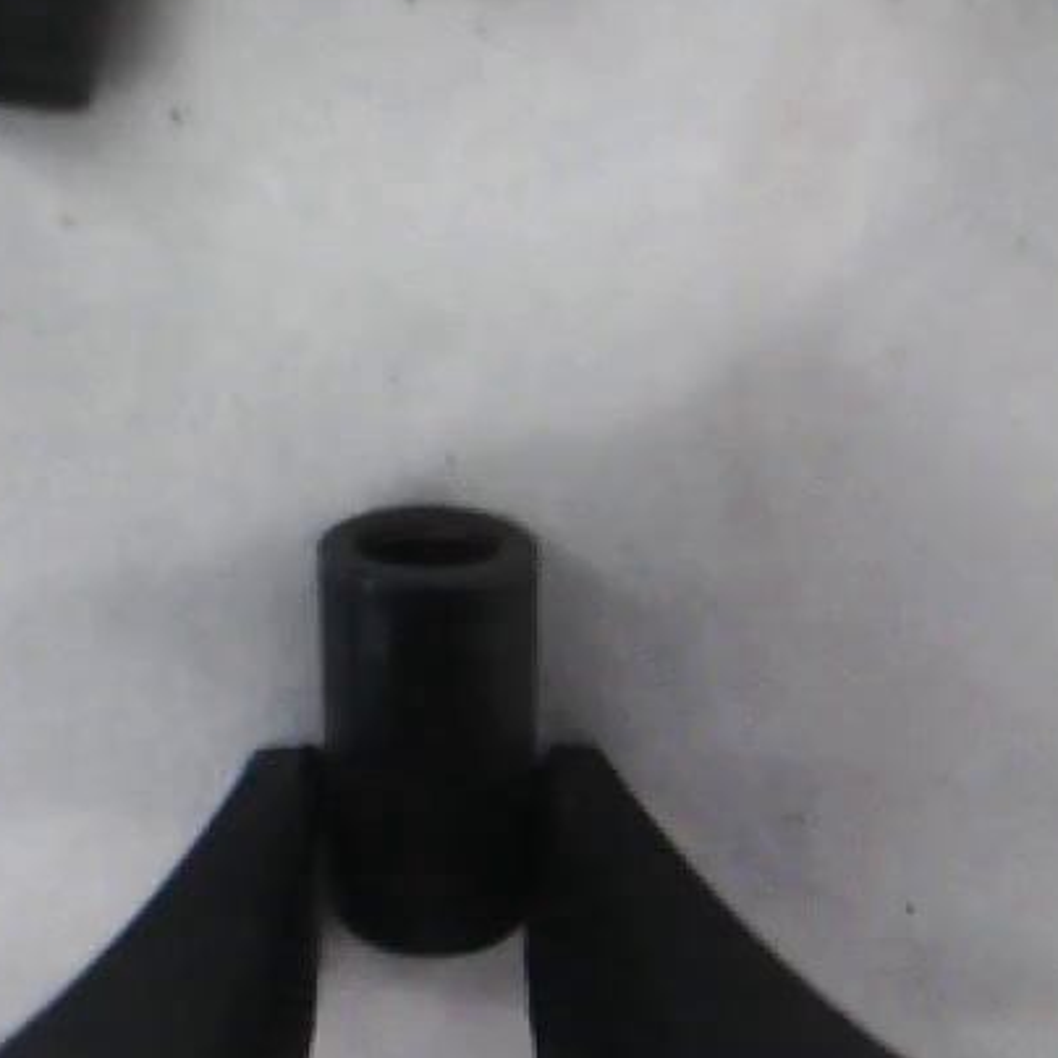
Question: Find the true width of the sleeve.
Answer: 18 millimeters.

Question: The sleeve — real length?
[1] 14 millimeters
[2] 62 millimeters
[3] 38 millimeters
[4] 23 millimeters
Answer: 3

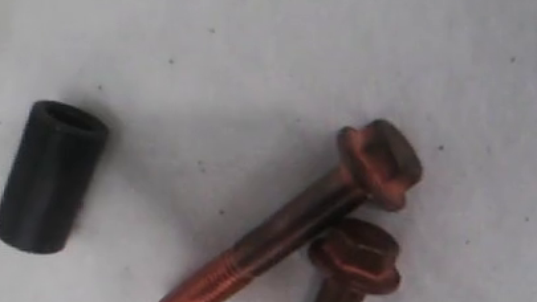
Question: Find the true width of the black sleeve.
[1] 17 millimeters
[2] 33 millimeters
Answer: 1

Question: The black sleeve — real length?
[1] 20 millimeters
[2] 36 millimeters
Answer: 2

